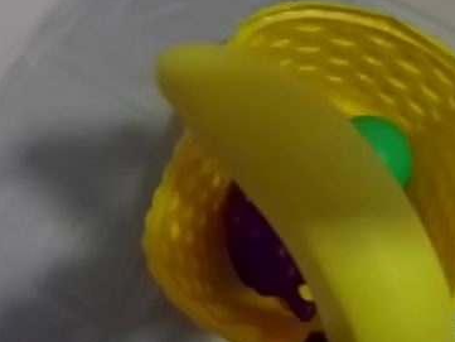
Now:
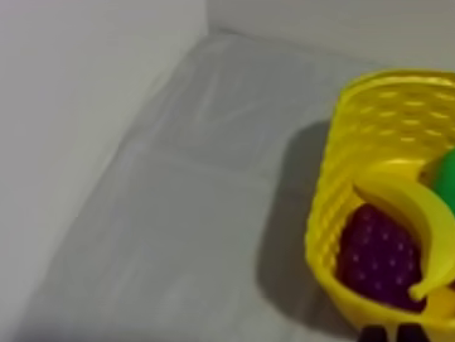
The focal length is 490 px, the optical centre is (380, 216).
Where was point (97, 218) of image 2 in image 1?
out of view
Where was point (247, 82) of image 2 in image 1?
out of view
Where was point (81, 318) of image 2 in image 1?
out of view
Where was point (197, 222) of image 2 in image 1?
[83, 145]
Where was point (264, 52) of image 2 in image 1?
out of view
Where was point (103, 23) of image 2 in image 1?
out of view
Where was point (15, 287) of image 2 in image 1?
out of view
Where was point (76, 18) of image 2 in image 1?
out of view
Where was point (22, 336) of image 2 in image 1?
out of view
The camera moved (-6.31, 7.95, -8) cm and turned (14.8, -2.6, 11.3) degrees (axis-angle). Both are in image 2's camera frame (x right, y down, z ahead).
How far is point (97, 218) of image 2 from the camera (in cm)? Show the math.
In image 1: out of view, so can't triangulate
Depth by eye ≈ 45.4 cm
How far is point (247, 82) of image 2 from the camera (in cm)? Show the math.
In image 1: out of view, so can't triangulate
Depth by eye ≈ 58.2 cm
